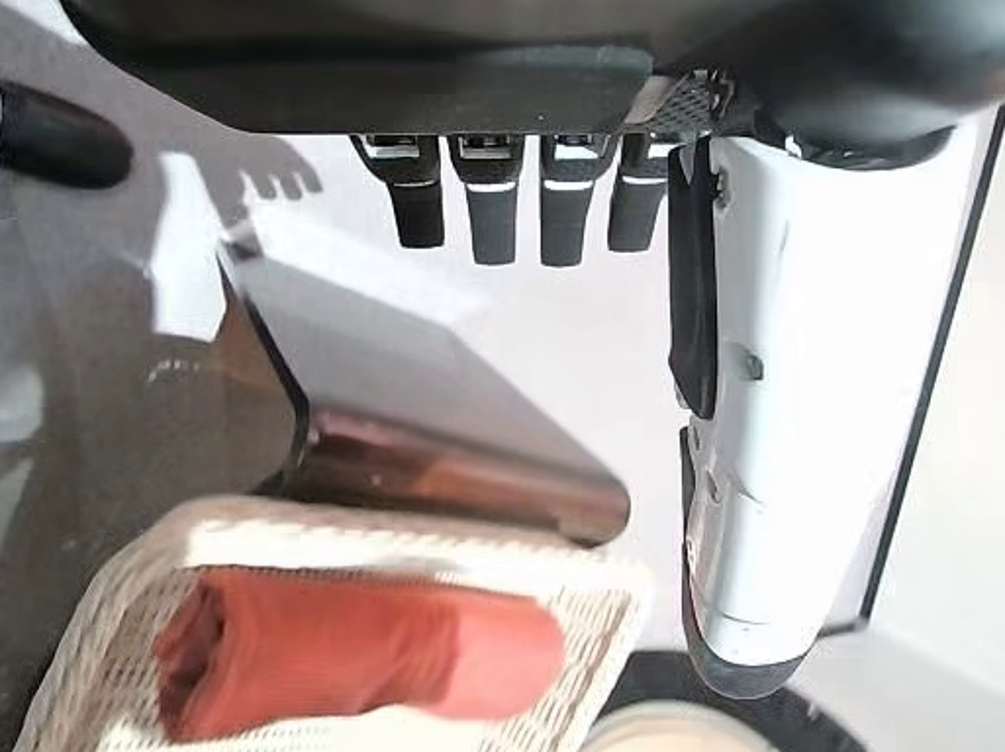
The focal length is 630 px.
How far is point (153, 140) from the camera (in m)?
0.562
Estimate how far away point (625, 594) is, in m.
0.403
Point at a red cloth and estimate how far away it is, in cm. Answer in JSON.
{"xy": [353, 655], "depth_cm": 30.7}
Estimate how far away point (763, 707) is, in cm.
55.4
